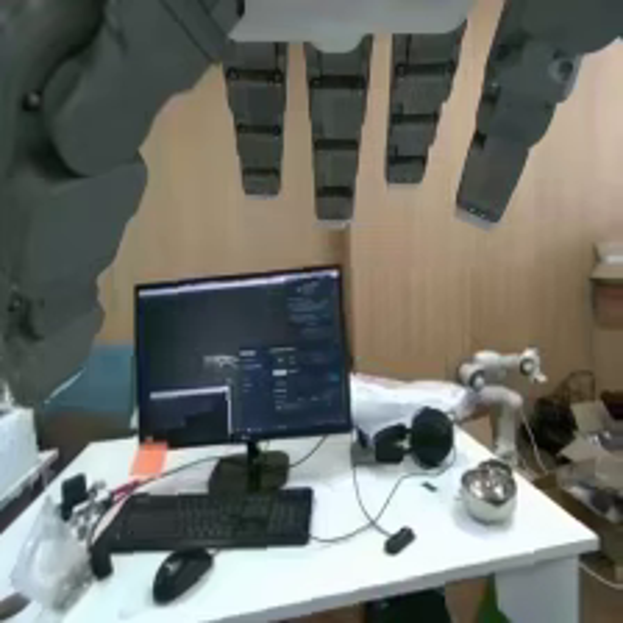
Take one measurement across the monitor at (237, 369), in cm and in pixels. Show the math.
Physical size ≈ 53.5 cm
Edge pixels: (137, 379), (348, 358)
Size in the image = √((348 − 137)² + (379 − 358)²) = 212 px
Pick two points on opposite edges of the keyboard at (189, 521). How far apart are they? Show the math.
Physical size ≈ 42.7 cm
Edge pixels: (109, 526), (309, 516)
Size in the image = √((309 − 109)² + (526 − 516)²) = 200 px
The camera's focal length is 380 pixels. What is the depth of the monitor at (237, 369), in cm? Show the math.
Depth = focal length × physical size ÷ size in the image = 380 × 53.5 ÷ 212 = 95.9 cm
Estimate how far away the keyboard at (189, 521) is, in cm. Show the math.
Depth = focal length × physical size ÷ size in the image = 380 × 42.7 ÷ 200 = 81.1 cm
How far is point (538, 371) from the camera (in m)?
2.537
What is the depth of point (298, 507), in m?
0.822
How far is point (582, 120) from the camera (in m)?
2.796
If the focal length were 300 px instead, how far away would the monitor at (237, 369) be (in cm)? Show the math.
Depth = focal length × physical size ÷ size in the image = 300 × 53.5 ÷ 212 = 75.7 cm
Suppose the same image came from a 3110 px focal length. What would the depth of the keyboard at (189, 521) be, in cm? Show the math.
Depth = focal length × physical size ÷ size in the image = 3110 × 42.7 ÷ 200 = 664.0 cm
